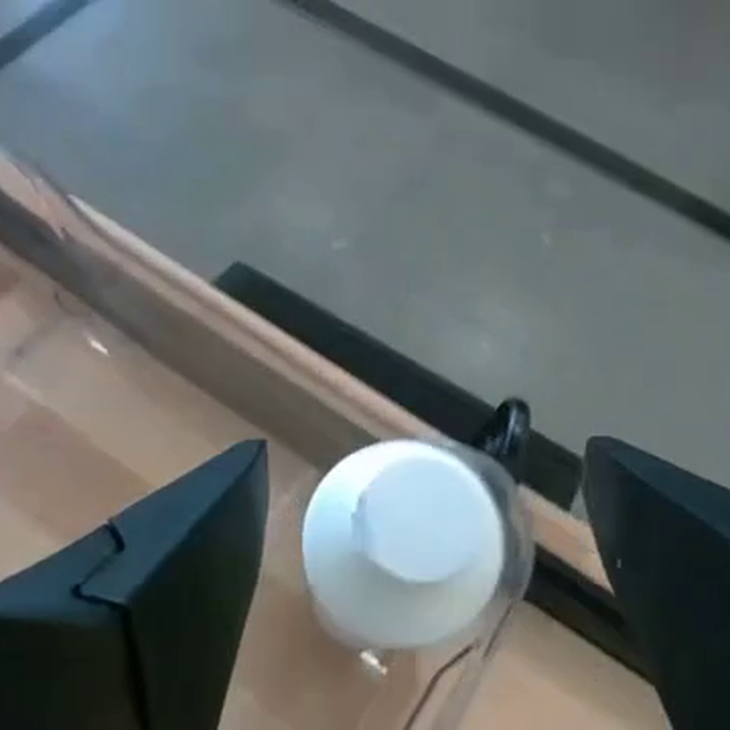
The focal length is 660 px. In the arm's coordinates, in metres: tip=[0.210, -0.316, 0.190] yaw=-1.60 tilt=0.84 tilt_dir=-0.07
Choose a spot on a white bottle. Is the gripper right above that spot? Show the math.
White bottle: pixel (404, 538)
Where the gripper would land: (426, 512)
Gap right in the image ≈ -0.005 m
Gap up in the image ≈ -0.005 m
Image right, in the arm's axes = (cos(yaw), sin(yaw)) = (cos(-1.60), sin(-1.60)) = (-0.029, -1.000)
Image up, in the arm's axes = (-sin(yaw), cos(yaw)) = (1.000, -0.029)
Move = gap right × image right + gap up × image up = -0.005 × (-0.029, -1.000) + (-0.005) × (1.000, -0.029) = (-0.005, 0.005) m
New position = tip + move = (0.210, -0.316) + (-0.005, 0.005) = (0.205, -0.311) m
Distance to move = √((-0.005)² + 0.005²) = 0.007 m
Lined up (within 0.02 m)? 0.007 < 0.02, so yes
